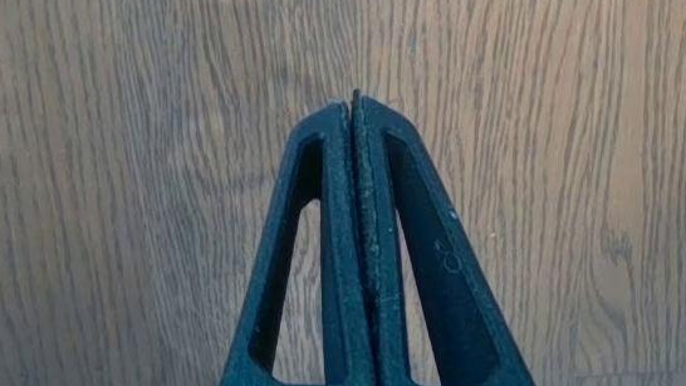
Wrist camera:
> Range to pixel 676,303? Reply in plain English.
The distance between the lens and pixel 676,303 is 50.3 cm.
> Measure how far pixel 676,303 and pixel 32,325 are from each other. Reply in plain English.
Pixel 32,325 lies at a distance from pixel 676,303 of about 39.0 cm.
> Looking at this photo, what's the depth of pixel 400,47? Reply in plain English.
The scene depth at pixel 400,47 is 42.2 cm.
